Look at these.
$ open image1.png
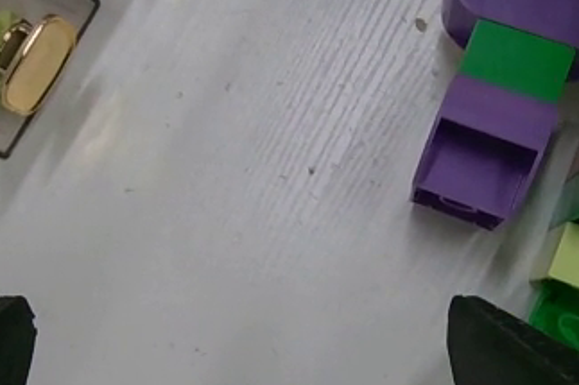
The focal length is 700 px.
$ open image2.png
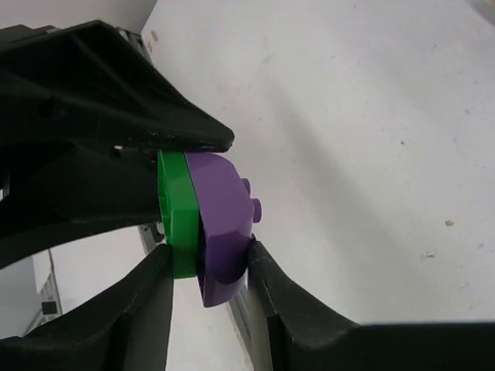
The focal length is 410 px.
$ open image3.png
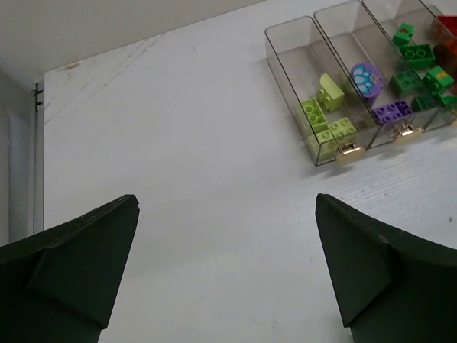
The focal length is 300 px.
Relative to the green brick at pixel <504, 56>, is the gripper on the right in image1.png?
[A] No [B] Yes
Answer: A
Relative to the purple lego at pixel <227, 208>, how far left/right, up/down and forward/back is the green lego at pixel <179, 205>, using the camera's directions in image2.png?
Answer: 16 mm to the left, 1 mm up, 0 mm back
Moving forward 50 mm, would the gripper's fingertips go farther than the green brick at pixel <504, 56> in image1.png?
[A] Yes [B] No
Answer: B
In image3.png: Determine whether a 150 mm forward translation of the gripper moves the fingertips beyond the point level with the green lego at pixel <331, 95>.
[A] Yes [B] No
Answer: B
